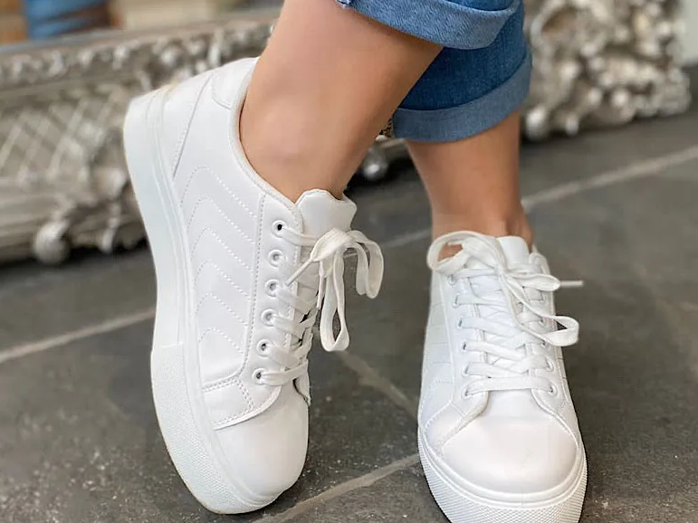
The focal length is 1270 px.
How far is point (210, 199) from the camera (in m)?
0.700
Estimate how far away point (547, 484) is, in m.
0.666
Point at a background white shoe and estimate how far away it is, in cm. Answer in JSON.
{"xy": [233, 290], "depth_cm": 70.0}
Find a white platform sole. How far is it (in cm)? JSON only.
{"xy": [177, 320], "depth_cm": 72.6}
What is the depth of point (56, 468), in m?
0.782
